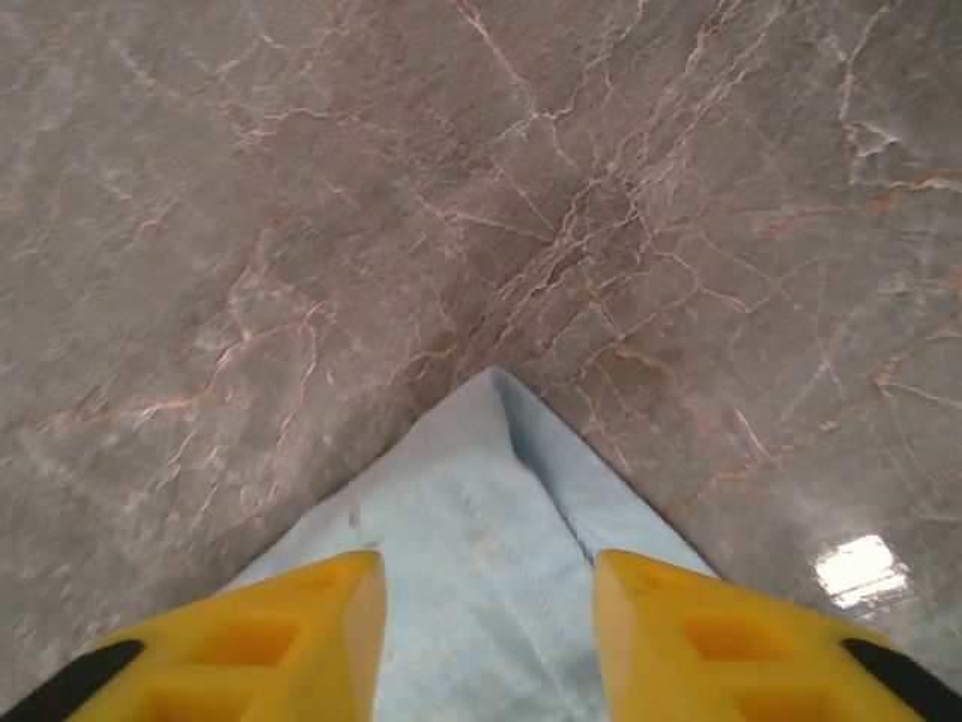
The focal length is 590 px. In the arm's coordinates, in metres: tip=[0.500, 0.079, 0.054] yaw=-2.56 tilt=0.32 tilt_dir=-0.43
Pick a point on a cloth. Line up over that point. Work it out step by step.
Cloth: at (489, 512)
Where the gripper would land: (513, 499)
Offset right in the image: about -0.006 m
Offset up in the image: about -0.003 m
Image right, in the arm's axes = (cos(yaw), sin(yaw)) = (cos(-2.56), sin(-2.56)) = (-0.836, -0.549)
Image up, in the arm's axes = (-sin(yaw), cos(yaw)) = (0.549, -0.836)
Move = offset right * image right + offset up * image up = -0.006 * (-0.836, -0.549) + (-0.003) * (0.549, -0.836) = (0.003, 0.006) m
New position = tip + move = (0.500, 0.079) + (0.003, 0.006) = (0.503, 0.085) m
Distance to move = sqrt(0.003^2 + 0.006^2) = 0.007 m
Lined up to begin with (within 0.02 m)? 0.007 < 0.02, so yes
